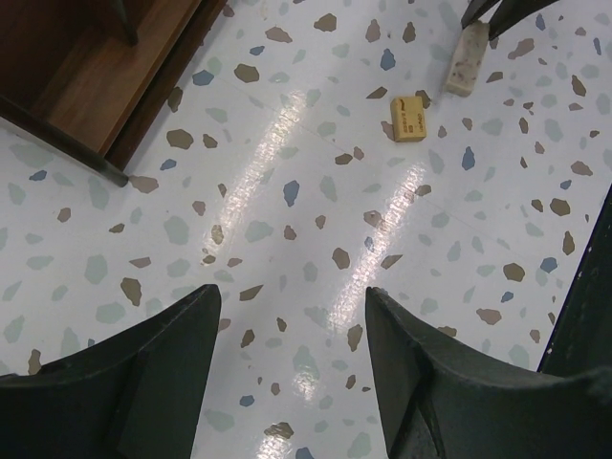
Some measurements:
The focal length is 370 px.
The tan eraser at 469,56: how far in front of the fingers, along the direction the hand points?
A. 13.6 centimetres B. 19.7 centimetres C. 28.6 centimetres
B
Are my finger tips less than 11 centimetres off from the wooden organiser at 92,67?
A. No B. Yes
A
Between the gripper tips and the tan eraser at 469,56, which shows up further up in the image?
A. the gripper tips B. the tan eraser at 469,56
B
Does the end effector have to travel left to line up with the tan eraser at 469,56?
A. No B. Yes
A
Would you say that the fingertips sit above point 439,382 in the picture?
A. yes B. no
A
